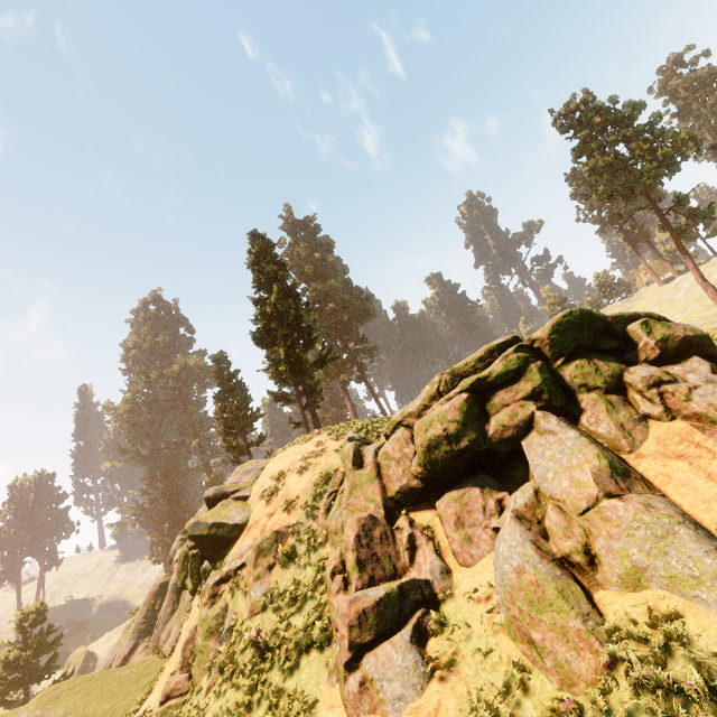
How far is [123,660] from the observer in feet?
84.1

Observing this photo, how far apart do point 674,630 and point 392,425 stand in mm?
8613

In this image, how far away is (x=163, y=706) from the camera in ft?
36.9

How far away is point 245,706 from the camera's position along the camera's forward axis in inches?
349

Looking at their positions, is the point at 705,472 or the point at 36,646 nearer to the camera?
the point at 705,472

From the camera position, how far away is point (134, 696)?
16922 mm

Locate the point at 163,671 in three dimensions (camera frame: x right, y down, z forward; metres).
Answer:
(-8.03, 12.87, 14.73)

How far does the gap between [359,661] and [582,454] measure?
6239 mm

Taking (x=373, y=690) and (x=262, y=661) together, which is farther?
(x=262, y=661)

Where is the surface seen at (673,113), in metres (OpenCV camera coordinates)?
(51.71, -40.14, 58.78)

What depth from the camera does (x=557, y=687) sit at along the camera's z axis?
527 centimetres

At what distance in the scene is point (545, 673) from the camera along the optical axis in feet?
18.2

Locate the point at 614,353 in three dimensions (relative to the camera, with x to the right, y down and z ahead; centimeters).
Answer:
(716, -14, 1003)

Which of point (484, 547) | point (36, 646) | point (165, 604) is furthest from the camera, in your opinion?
point (36, 646)

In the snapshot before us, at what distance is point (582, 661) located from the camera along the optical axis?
5137 millimetres

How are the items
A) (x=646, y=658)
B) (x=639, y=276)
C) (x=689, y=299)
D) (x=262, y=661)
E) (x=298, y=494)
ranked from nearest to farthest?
1. (x=646, y=658)
2. (x=262, y=661)
3. (x=298, y=494)
4. (x=689, y=299)
5. (x=639, y=276)

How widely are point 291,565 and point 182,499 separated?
59.3 metres

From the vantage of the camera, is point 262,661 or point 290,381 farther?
point 290,381

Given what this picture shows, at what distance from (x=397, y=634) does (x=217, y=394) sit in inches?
1357

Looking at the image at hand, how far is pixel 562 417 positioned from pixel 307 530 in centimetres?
907

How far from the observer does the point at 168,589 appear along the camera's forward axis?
1029 inches

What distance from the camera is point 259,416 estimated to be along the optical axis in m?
37.0

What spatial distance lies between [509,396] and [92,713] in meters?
22.7
